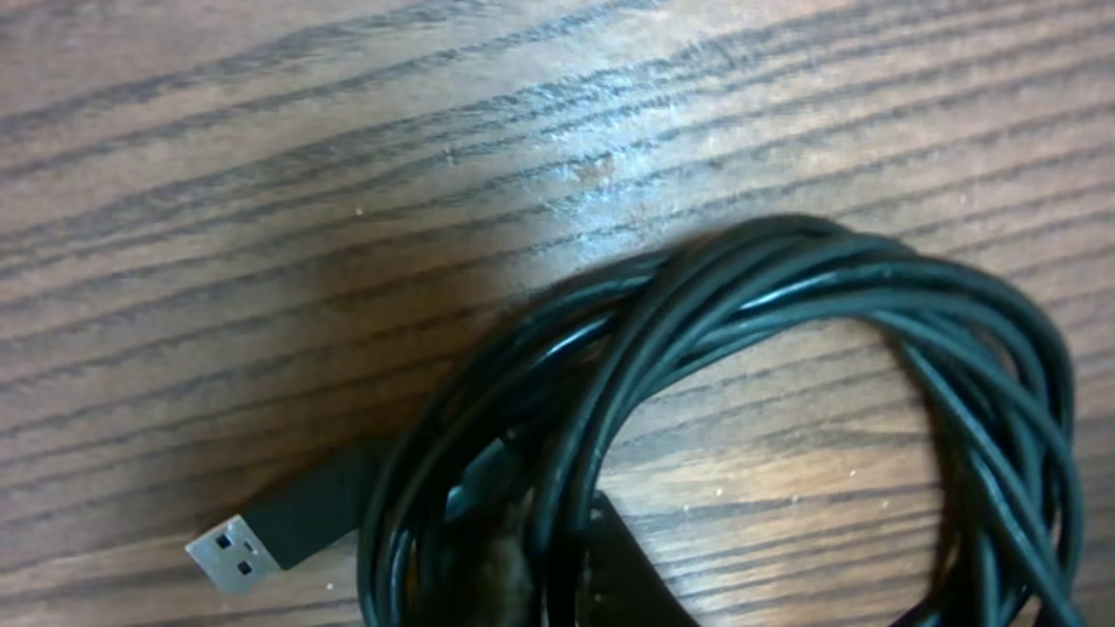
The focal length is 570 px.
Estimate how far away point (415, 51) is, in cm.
9.8
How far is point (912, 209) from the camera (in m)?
0.12
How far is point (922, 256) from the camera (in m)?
0.11
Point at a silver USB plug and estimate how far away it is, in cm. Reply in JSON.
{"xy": [230, 554], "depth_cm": 9.9}
